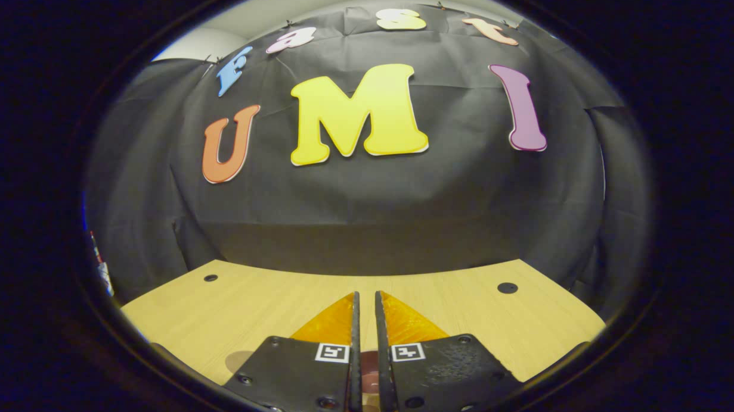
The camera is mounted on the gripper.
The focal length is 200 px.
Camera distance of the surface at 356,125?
Depth: 44.4 cm.
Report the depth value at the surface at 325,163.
The depth is 47.3 cm.
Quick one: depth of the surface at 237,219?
It's about 52.2 cm away.
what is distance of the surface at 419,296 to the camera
Approximately 39.1 cm.
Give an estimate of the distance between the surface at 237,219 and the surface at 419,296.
Best guess: 59.5 cm.
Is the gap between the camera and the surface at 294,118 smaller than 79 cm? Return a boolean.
true
